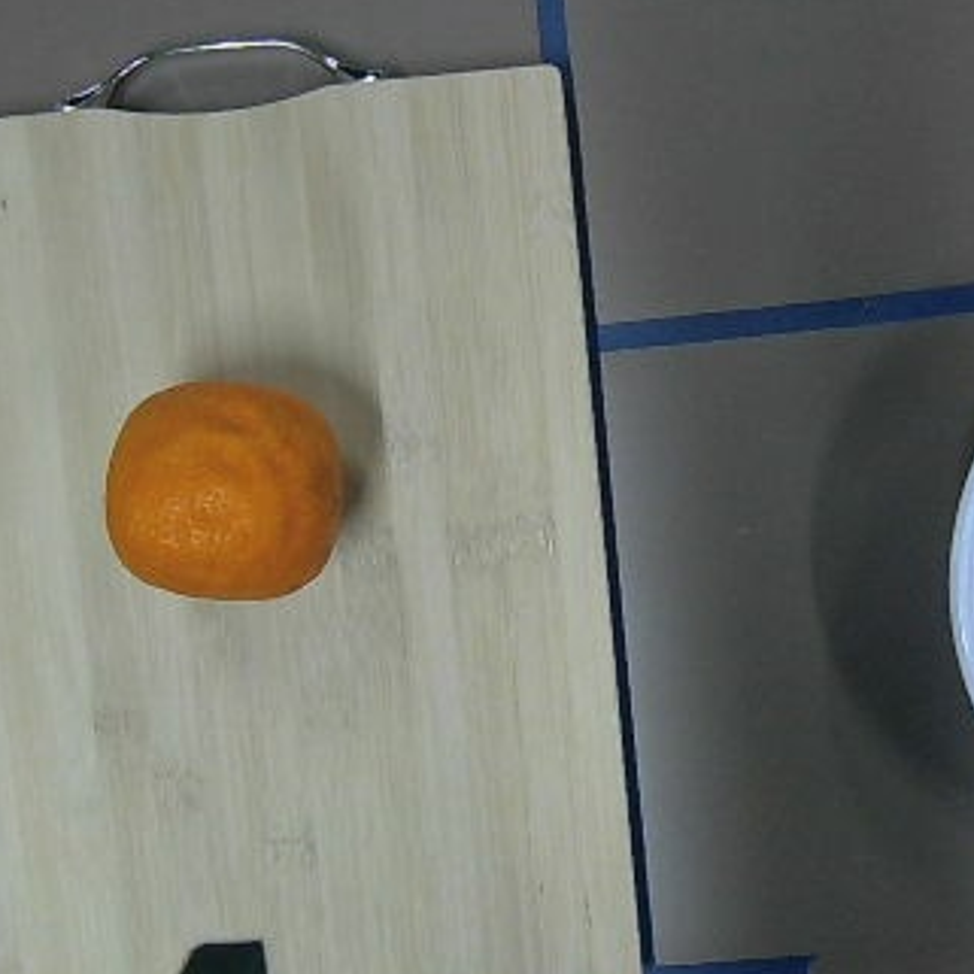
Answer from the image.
**Question:** Judging by the image, how wide do you think the orange is (centimeters)?
**Answer:** A gripper closing on the orange needs an opening of about 7.3cm.

